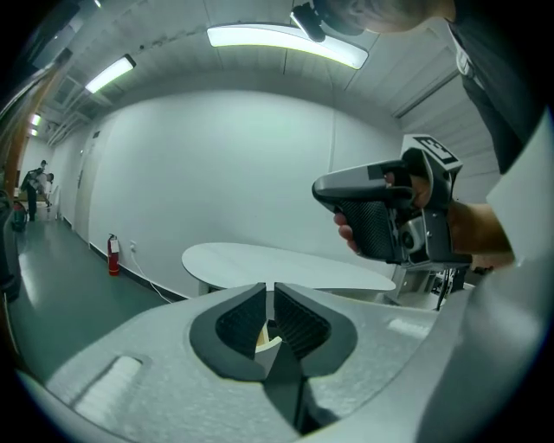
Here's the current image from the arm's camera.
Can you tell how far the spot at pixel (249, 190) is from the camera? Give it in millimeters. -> roughly 969 mm
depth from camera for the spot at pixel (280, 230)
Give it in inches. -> roughly 39.0 in
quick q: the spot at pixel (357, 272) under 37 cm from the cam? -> no
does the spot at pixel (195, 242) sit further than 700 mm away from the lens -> yes
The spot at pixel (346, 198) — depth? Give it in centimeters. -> roughly 13.4 cm
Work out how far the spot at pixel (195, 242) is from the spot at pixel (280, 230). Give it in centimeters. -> roughly 70.9 cm
